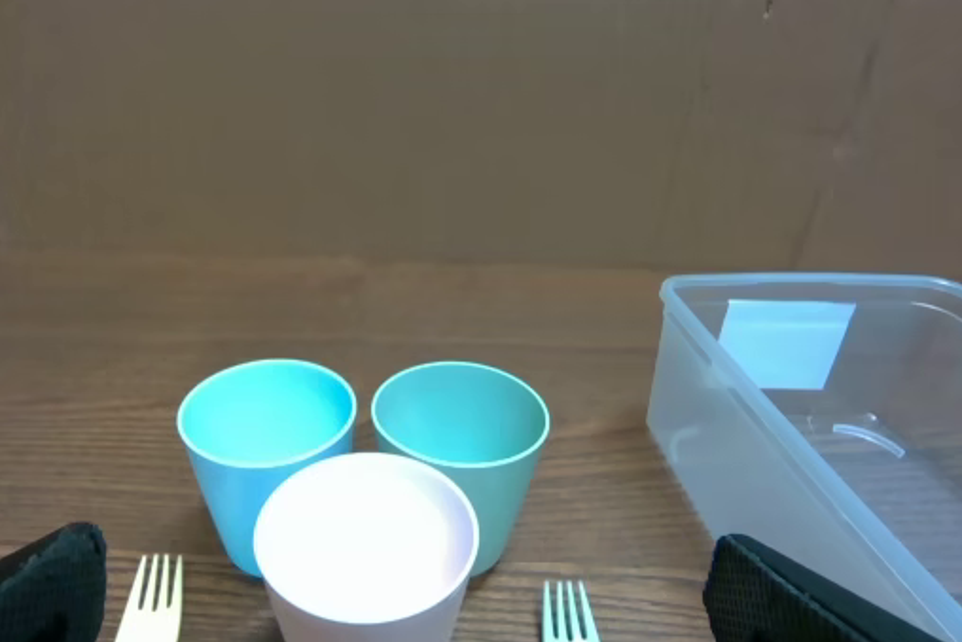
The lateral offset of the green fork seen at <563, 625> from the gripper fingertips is 67 millimetres to the right.
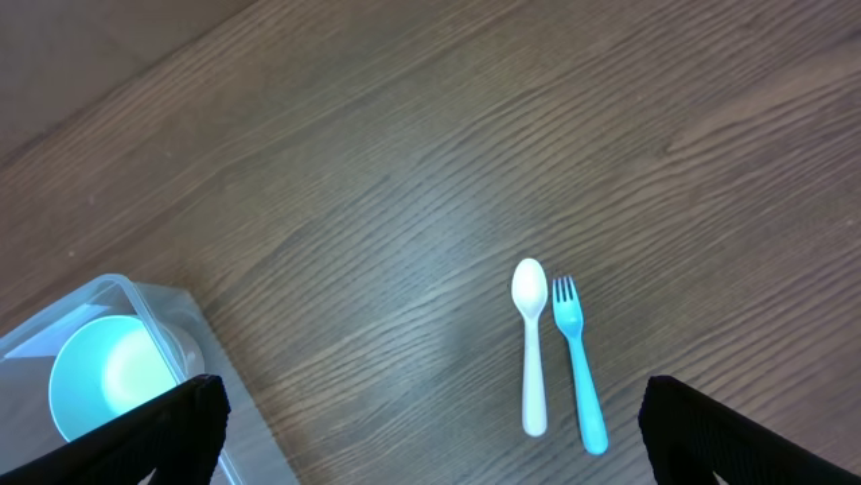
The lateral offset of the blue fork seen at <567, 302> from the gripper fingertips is 127 millimetres to the right.
